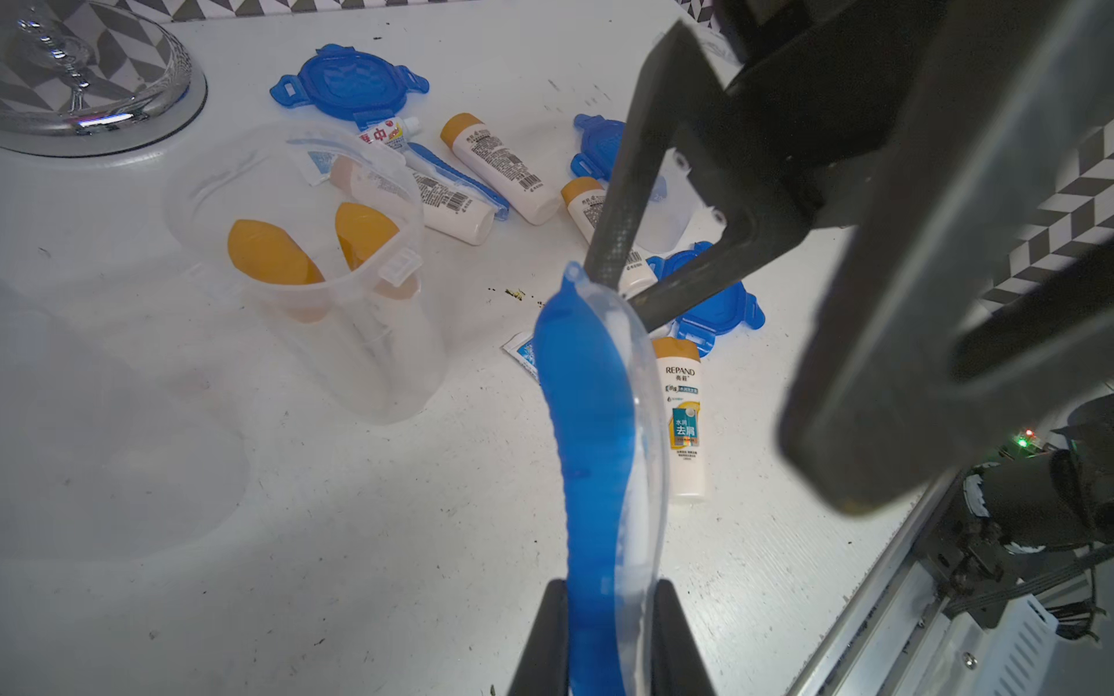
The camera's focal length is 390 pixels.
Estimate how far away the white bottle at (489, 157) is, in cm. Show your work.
Actual size ≈ 12.8 cm
Endpoints: (449, 119), (550, 217)
Size in the image = √((550 − 449)² + (217 − 119)²) = 141 px
Depth = focal length × actual size / size in the image = 390 × 12.8 / 141 = 35.4 cm
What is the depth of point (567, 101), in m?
0.446
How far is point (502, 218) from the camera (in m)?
0.350
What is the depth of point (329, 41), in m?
0.393
